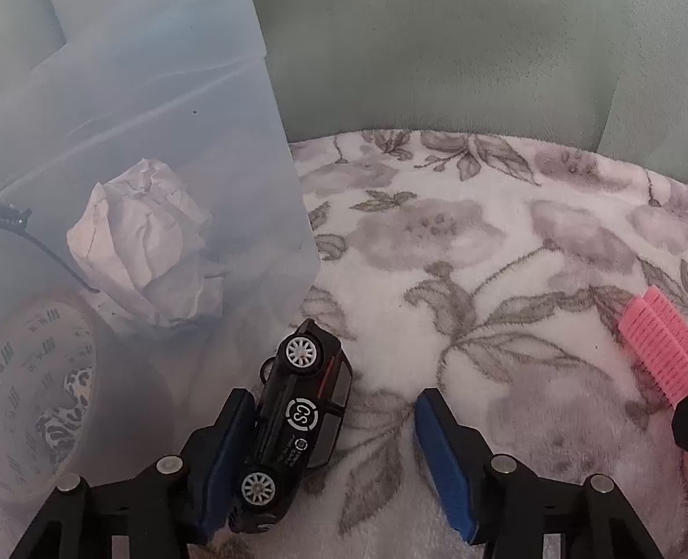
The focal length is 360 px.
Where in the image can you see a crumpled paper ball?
(148, 243)

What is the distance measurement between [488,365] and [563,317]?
44 millimetres

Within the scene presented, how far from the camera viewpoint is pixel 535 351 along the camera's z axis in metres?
0.128

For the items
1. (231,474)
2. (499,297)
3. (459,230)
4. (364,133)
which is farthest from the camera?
(364,133)

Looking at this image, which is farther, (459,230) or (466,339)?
(459,230)

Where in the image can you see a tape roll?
(28, 405)

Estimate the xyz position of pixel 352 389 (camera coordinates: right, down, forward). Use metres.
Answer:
(0.003, 0.043, 0.135)

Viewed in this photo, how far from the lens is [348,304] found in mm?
165

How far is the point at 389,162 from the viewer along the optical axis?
226mm

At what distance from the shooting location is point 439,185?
7.90 inches

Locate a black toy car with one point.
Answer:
[295,428]

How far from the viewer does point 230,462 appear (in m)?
0.079

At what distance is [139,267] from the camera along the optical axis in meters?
0.111

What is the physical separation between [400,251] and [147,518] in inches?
6.32

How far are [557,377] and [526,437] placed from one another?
0.028 metres

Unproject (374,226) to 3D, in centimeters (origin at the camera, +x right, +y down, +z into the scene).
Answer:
(1.8, -3.0, 20.0)

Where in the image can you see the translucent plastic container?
[194, 99]

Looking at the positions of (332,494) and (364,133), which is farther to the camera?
(364,133)

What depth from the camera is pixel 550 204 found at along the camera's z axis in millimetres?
168

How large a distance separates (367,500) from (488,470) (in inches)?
2.04

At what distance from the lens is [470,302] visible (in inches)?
5.96
